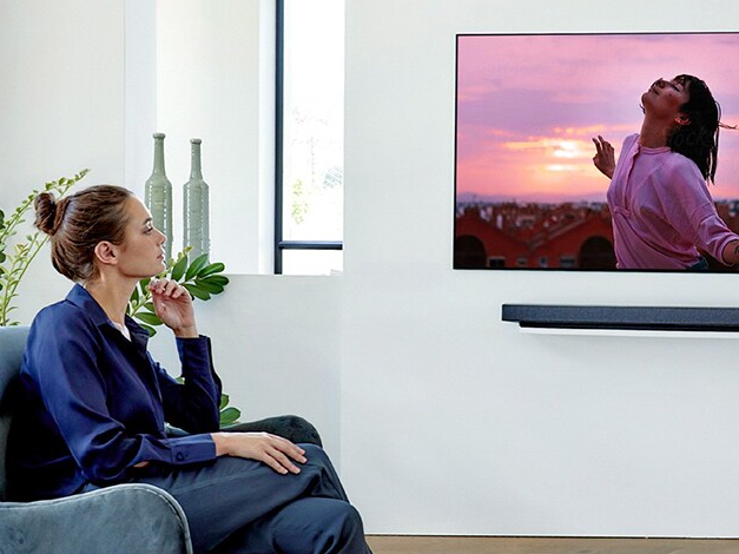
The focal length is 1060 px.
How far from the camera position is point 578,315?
145 inches

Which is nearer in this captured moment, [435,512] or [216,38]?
[435,512]

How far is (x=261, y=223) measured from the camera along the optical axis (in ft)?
18.2

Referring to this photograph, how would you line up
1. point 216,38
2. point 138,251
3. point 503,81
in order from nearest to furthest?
point 138,251, point 503,81, point 216,38

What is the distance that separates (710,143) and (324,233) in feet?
7.88

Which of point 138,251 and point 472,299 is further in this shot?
point 472,299

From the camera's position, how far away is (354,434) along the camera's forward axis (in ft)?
13.0

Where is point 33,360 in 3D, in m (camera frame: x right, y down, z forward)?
(-0.66, 0.16, 2.08)

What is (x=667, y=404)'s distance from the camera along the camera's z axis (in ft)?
12.7

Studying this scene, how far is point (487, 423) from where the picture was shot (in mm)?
3914

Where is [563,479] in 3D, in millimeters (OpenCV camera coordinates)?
(718, 747, 3901)

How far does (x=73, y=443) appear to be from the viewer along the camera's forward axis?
77.8 inches

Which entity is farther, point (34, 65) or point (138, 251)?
point (34, 65)

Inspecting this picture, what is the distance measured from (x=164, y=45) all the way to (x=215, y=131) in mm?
556

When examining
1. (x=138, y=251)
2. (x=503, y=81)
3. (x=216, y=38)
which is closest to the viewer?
(x=138, y=251)

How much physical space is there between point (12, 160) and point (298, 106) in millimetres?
1918

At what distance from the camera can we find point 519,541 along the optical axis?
3.85 metres

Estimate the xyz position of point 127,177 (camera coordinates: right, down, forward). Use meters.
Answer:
(-0.93, -0.38, 4.10)

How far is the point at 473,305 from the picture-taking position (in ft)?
12.8

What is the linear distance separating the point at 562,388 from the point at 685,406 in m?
0.45

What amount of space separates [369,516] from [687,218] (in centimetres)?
160

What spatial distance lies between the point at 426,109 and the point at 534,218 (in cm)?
57

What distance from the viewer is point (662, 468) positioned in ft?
12.7
